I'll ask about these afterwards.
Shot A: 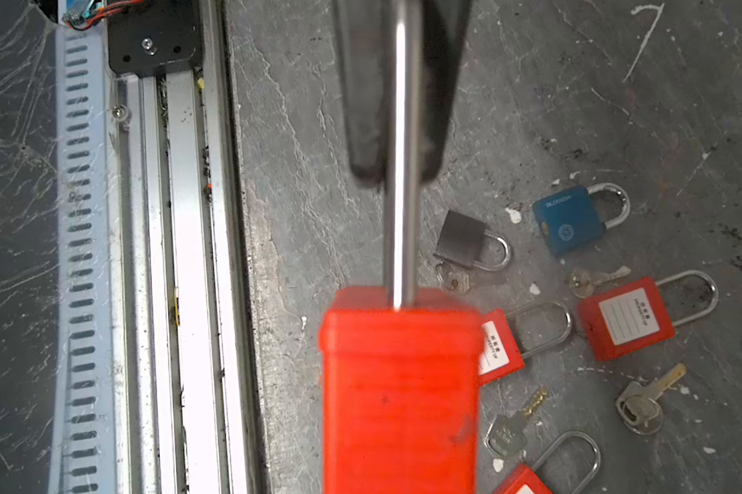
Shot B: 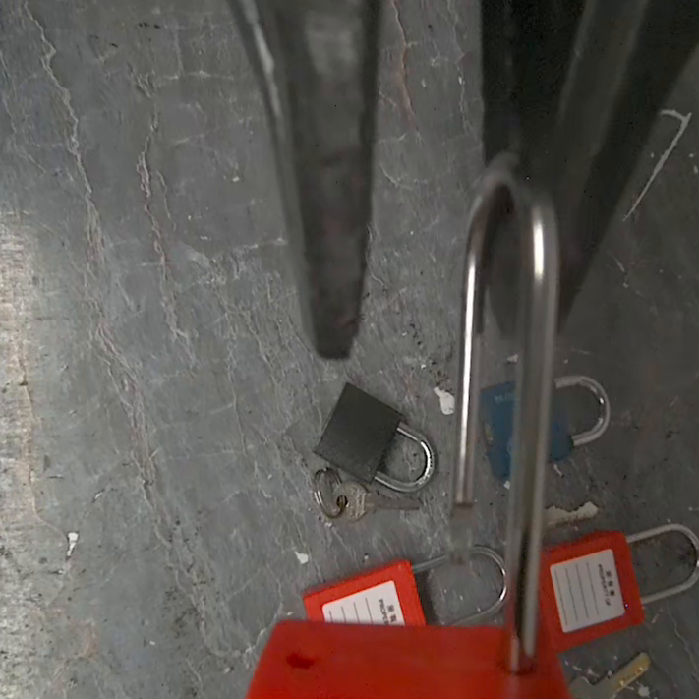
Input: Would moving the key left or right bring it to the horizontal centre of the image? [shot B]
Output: left
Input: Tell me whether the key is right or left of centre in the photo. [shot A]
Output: right
